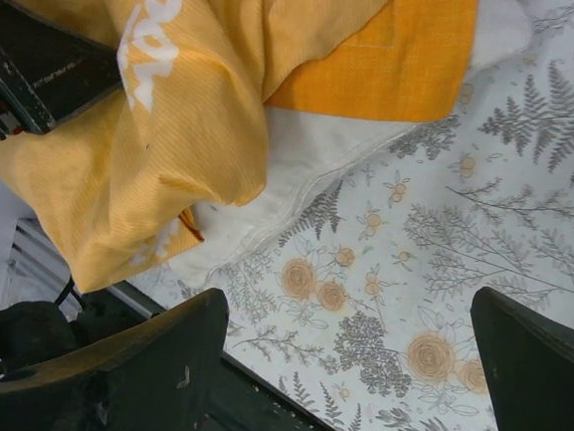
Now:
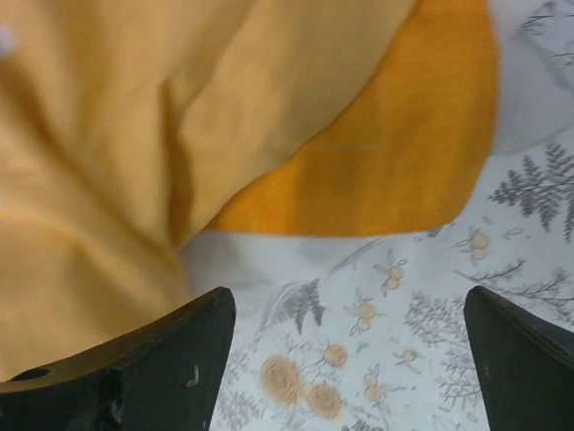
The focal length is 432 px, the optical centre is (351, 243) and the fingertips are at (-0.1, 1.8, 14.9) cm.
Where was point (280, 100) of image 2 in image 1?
[331, 2]
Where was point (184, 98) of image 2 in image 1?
out of view
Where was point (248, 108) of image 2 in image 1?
[310, 4]
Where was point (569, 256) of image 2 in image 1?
[535, 175]
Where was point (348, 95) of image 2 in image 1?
[375, 7]
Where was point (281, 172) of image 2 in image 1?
[325, 61]
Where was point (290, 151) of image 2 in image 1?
[334, 44]
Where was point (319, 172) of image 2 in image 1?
[351, 64]
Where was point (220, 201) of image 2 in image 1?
[284, 72]
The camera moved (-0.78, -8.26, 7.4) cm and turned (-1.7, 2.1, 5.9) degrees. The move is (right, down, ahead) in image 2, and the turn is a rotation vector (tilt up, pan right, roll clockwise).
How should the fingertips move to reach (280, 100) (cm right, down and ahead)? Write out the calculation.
In image 1: (331, 2)
Lens distortion: small
Corrected for the turn = (331, 2) rotated by (1.7, -2.1, -5.9) degrees = (289, -12)
Disparity in y = -12 - 100 = -112 px
Pixels from centre = -12 - 243 = -255 px
Depth = (focal length * move down - pixels from centre * move ahead) / disparity = (432 * (-8.26) - (-255) * 7.4) / (-112) = (-3568.32 - (-1887)) / (-112) = -1681.32 / (-112) = 15.0 cm
Right of the camera = (x - centre x) * depth / focal length = (280 - 351) * 15.0 / 432 = -2.5 cm
Down from the camera = (y - centre y) * depth / focal length = (100 - 243) * 15.0 / 432 = -5.0 cm
From the fingertips = (right, down, depth) - fingertips = (-2.5, -5.0, 15.0) - (-0.1, 1.8, 14.9) = (-2.4, -6.8, 0.1) cm
Between the fingers? no
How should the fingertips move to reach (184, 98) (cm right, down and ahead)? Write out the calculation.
In image 1: out of view, so can't triangulate
Depth ≈ 14.0 cm
Right of the camera = (x - centre x) * depth / focal length = (184 - 351) * 14.0 / 432 = -5.4 cm
Down from the camera = (y - centre y) * depth / focal length = (98 - 243) * 14.0 / 432 = -4.7 cm
From the fingertips = (right, down, depth) - fingertips = (-5.4, -4.7, 14.0) - (-0.1, 1.8, 14.9) = (-5.3, -6.5, -0.9) cm
Between the fingers? no
